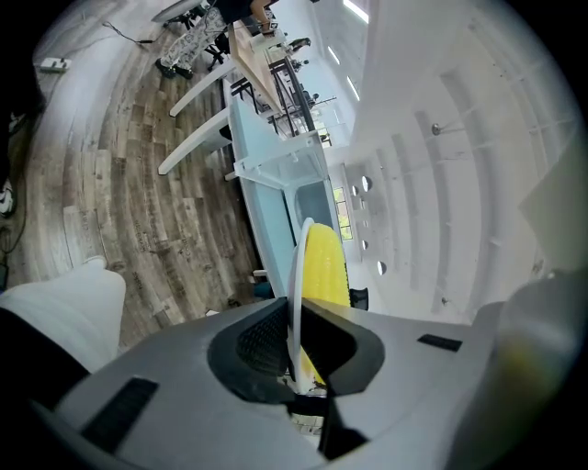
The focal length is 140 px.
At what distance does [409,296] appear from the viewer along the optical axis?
4099 mm

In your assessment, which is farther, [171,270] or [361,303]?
[361,303]

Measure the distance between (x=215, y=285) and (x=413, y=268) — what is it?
6.076 m

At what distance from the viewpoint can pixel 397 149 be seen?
3626 millimetres

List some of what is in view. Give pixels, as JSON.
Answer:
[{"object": "corn", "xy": [326, 265]}]

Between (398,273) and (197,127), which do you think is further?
(398,273)

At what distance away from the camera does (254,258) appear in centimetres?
161.5

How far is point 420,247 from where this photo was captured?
3.697m

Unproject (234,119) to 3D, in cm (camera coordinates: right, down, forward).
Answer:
(-23.1, -45.2, 43.9)

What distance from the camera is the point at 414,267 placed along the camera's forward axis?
4070 millimetres

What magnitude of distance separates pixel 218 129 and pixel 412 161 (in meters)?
5.030

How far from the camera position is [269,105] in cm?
103.4

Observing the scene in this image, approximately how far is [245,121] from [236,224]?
110.1 centimetres

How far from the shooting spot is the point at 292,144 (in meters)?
0.294

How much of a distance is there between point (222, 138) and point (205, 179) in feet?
1.355

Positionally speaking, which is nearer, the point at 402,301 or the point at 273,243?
the point at 273,243

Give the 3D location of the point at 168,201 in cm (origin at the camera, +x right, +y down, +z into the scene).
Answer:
(-85.4, -21.7, 75.7)

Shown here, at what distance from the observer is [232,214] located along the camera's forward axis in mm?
1383
